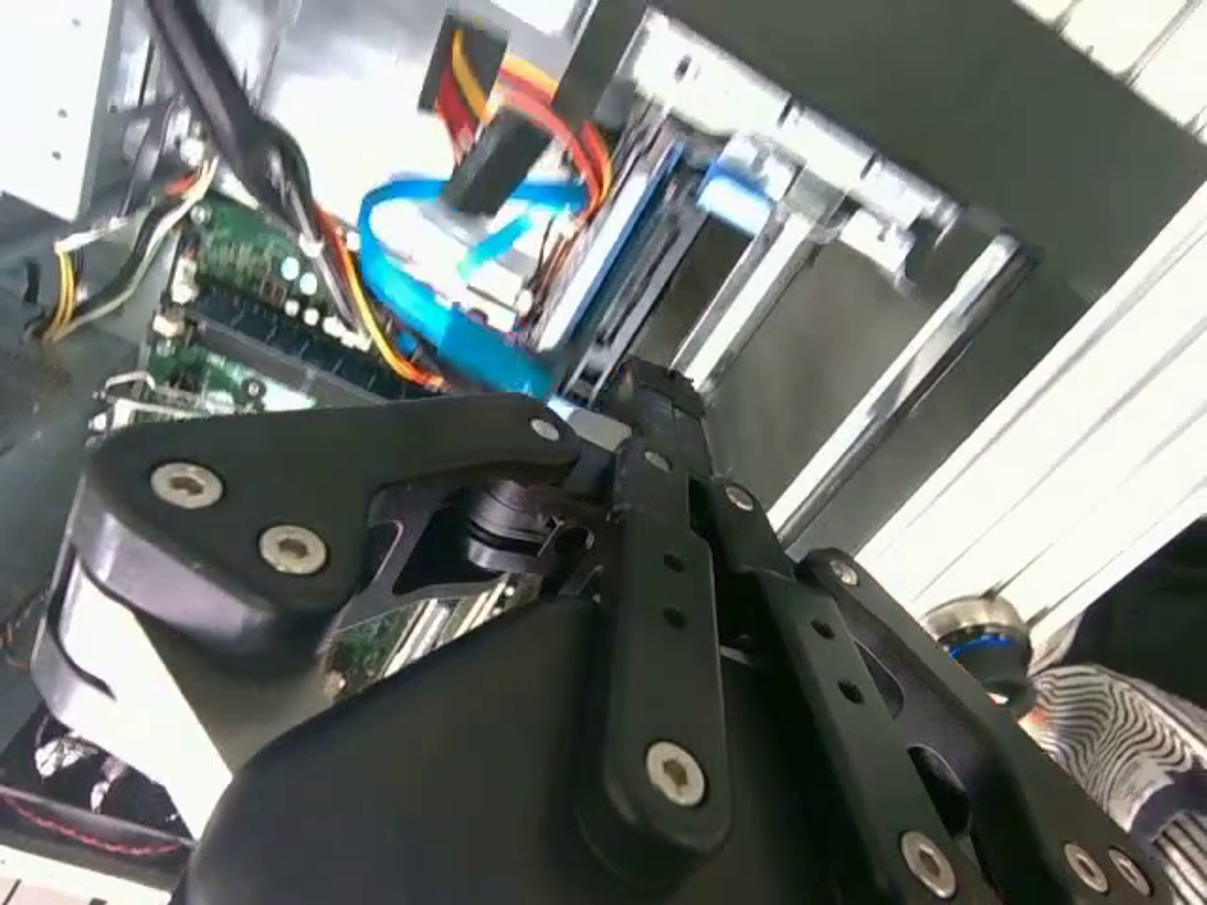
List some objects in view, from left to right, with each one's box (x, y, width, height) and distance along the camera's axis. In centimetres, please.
1. black cable: [74, 198, 107, 121]; 31.4 cm
2. black cable: [117, 104, 58, 115]; 24.4 cm
3. black cable: [143, 0, 147, 222]; 19.2 cm
4. green circuit board: [145, 343, 170, 72]; 36.4 cm
5. green circuit board: [194, 196, 134, 113]; 32.8 cm
6. red and yellow wire: [317, 209, 128, 179]; 31.5 cm
7. blue ribbon cable: [358, 177, 229, 223]; 15.5 cm

